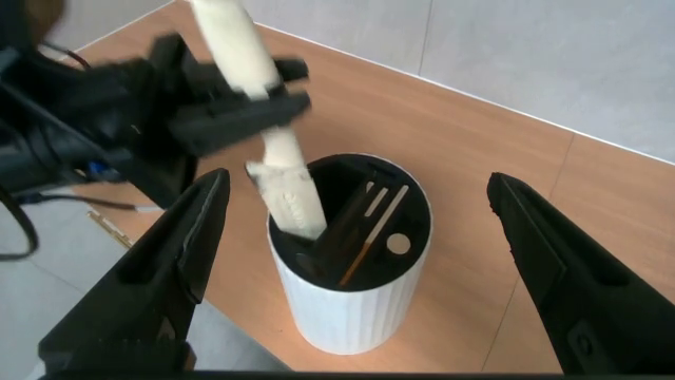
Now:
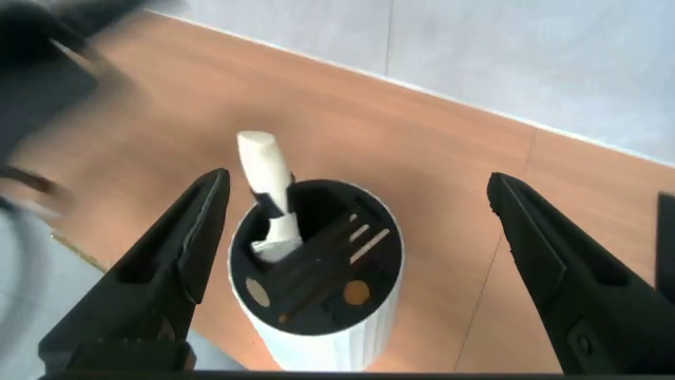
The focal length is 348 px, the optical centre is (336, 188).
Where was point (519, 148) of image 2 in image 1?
[553, 153]
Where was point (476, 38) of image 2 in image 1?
[515, 40]
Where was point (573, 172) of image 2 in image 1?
[609, 181]
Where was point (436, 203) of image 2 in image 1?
[465, 204]
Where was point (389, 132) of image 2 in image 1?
[420, 131]
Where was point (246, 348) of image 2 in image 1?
[273, 335]
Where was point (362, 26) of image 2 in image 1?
[398, 24]
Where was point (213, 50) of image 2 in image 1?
hidden
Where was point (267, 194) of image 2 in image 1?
moved
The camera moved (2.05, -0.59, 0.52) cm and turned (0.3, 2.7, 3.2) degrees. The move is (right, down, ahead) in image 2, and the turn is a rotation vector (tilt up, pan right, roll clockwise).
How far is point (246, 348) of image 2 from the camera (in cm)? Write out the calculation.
Match in image 1: (273, 335)
Lens distortion: small
Without the rotation = (273, 335) rotated by (-0.3, -2.7, -3.2) degrees = (264, 342)
Parallax in x = 264 - 246 = 18 px
Pixels from centre = 264 - 336 = -72 px
Depth = (focal length * move right - pixels from centre * move ahead) / parallax = (348 * 2.05 - (-72) * 0.52) / 18 = (713.4 - (-37.44)) / 18 = 750.84 / 18 = 41.7 cm
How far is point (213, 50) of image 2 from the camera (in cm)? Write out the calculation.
Match in image 1: hidden, so can't triangulate
Depth ≈ 87.5 cm
